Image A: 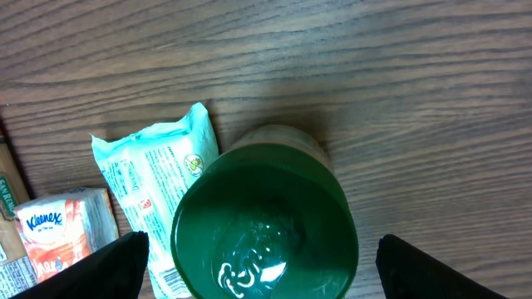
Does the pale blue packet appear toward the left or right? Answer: left
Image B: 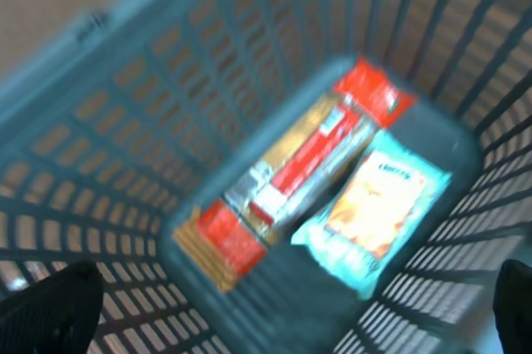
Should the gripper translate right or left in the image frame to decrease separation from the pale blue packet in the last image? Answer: right
